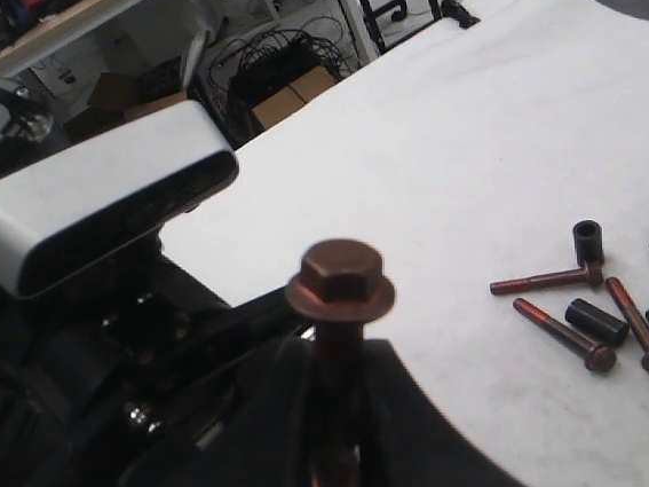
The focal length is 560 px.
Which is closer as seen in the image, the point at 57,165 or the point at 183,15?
the point at 57,165

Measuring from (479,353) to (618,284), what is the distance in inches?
4.00

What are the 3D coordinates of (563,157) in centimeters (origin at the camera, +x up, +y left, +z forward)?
(7.3, -20.3, 46.9)

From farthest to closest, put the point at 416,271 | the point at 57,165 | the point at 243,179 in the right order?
the point at 243,179 → the point at 416,271 → the point at 57,165

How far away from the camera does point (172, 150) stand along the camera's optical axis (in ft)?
0.523

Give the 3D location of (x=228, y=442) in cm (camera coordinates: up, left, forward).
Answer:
(-2.7, 1.3, 7.8)

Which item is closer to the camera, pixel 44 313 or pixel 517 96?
pixel 44 313

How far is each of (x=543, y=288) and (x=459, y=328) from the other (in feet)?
0.213

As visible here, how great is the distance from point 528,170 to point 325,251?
0.424 meters

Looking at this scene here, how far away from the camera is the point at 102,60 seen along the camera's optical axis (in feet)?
10.907

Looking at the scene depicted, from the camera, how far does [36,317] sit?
0.641ft

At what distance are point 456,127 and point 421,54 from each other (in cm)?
16.1

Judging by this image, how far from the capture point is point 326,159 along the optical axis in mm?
603

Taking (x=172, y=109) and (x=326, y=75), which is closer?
(x=172, y=109)

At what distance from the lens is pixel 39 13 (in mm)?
1543

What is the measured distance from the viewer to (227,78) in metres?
2.586

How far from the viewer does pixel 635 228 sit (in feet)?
1.301

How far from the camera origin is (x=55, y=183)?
14.5 centimetres

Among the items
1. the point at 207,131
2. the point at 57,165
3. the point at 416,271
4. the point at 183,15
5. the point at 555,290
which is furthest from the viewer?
the point at 183,15

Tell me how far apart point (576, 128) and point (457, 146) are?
105mm

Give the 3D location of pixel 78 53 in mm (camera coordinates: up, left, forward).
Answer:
(1124, 1453, 3338)

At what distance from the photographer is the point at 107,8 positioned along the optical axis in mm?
1489

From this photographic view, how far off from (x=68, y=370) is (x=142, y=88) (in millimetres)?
2069
